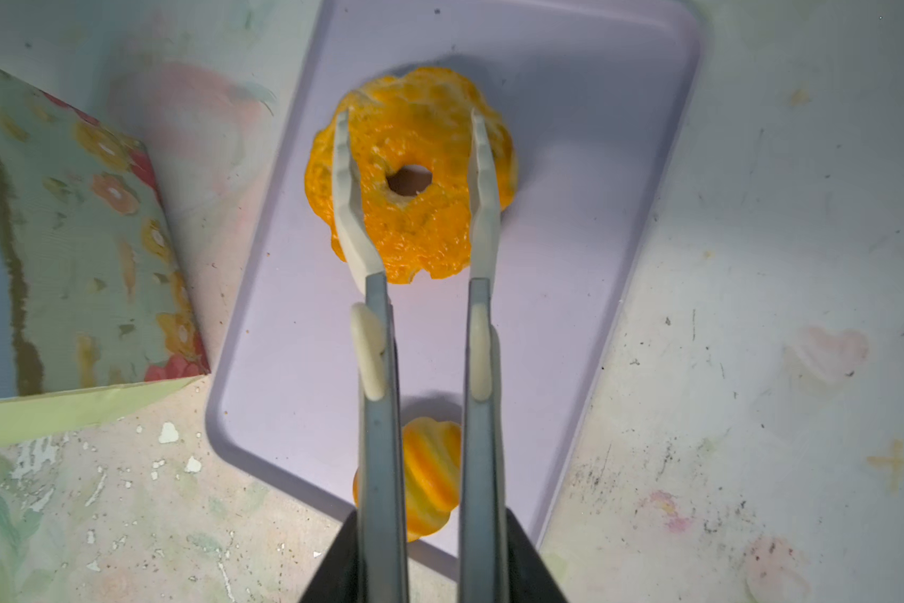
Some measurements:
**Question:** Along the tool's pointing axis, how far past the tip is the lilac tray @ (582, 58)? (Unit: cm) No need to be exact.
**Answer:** 23

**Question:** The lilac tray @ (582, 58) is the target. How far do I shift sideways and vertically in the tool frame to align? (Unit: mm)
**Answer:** right 110; up 127

